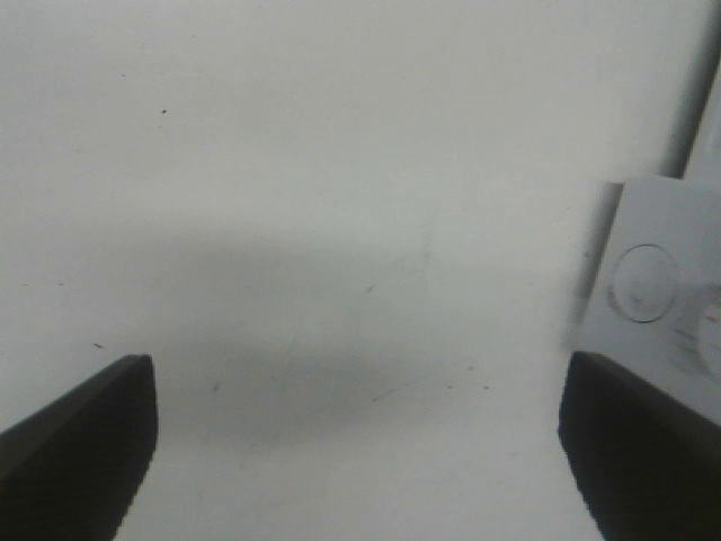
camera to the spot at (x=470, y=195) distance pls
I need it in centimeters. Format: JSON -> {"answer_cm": 27.1}
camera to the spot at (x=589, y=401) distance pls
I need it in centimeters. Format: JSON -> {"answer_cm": 10.9}
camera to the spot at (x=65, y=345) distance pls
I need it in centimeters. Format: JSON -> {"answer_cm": 23.2}
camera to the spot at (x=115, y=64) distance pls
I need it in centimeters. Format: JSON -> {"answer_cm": 21.2}
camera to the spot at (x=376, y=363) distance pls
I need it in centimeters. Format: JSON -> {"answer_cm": 27.9}
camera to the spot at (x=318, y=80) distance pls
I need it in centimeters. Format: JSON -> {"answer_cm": 23.6}
